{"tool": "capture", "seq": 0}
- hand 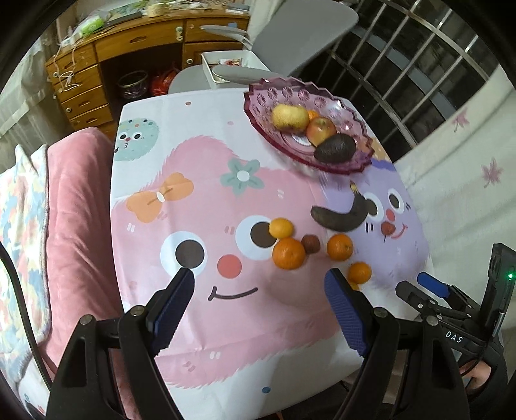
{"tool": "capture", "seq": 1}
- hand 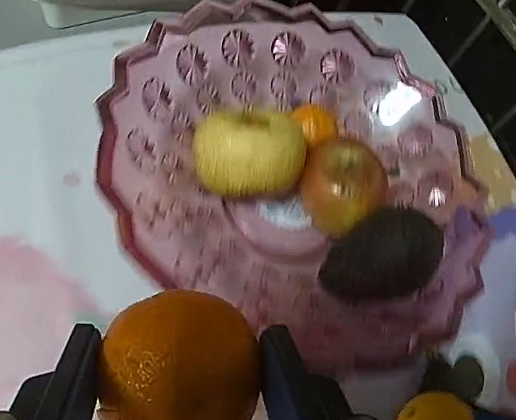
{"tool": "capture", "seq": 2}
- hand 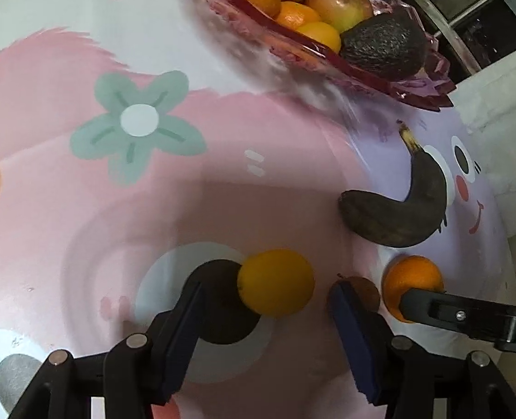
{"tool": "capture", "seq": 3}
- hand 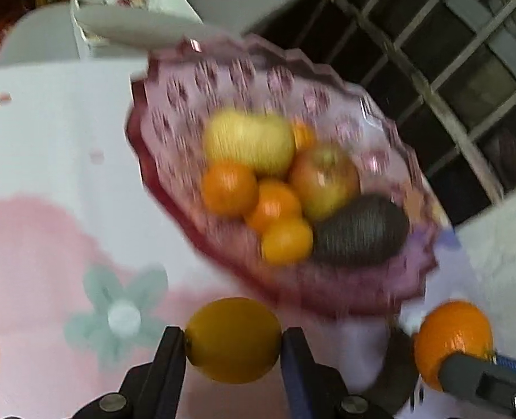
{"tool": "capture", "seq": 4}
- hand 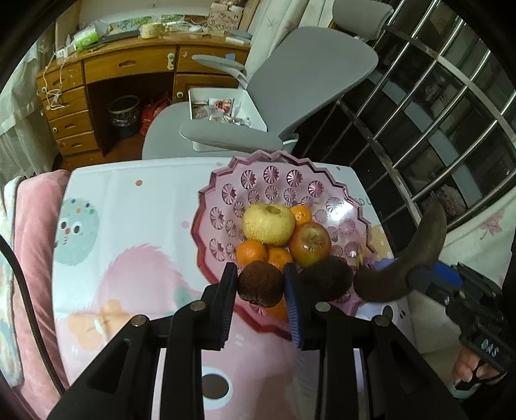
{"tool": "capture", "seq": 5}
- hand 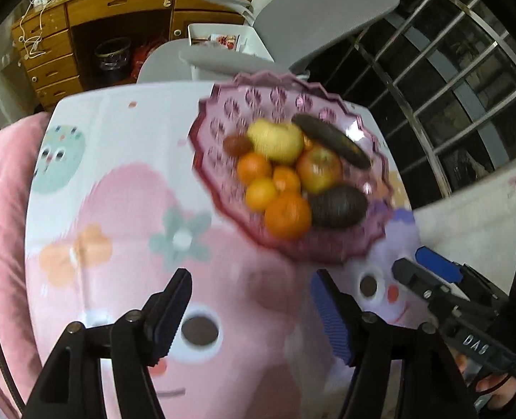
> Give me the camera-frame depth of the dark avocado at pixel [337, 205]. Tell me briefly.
22.6 cm.
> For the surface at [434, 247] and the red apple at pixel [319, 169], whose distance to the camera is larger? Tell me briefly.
Probably the surface at [434, 247].
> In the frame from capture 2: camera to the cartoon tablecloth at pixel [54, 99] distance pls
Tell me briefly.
Somewhere near 11.7 cm.
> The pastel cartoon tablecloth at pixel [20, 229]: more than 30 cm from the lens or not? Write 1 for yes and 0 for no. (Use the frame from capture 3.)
0
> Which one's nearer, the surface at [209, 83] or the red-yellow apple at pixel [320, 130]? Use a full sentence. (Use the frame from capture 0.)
The red-yellow apple at pixel [320, 130] is closer to the camera.
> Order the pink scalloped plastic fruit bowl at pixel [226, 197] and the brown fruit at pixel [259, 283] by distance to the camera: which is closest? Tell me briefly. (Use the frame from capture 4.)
The brown fruit is closest.
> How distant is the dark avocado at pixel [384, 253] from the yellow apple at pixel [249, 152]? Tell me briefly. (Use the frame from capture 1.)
roughly 10.0 cm
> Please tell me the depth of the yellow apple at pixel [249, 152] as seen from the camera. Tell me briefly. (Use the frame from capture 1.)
It's roughly 27.5 cm from the lens.
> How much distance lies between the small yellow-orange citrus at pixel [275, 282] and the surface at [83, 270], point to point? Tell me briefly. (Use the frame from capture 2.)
I get 8.6 cm.
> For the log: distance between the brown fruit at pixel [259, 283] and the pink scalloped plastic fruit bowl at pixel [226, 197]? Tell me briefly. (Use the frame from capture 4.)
Somewhere around 17.9 cm.
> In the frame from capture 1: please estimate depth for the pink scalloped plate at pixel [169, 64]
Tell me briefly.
Roughly 30.0 cm.
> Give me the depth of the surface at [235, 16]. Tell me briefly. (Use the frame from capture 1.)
Close to 32.5 cm.
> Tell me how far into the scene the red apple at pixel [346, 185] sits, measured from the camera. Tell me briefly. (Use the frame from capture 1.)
Estimated at 29.6 cm.
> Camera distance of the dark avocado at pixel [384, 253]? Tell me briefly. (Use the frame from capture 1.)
The dark avocado at pixel [384, 253] sits about 26.8 cm away.
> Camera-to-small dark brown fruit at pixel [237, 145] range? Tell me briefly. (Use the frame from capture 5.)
I'd say 24.0 cm.
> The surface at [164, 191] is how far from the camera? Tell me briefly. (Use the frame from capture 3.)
17.8 cm, roughly.
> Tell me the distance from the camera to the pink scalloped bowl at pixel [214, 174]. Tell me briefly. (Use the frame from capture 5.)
Depth: 20.8 cm.
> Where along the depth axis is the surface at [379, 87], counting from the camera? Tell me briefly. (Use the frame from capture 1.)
Roughly 36.5 cm.
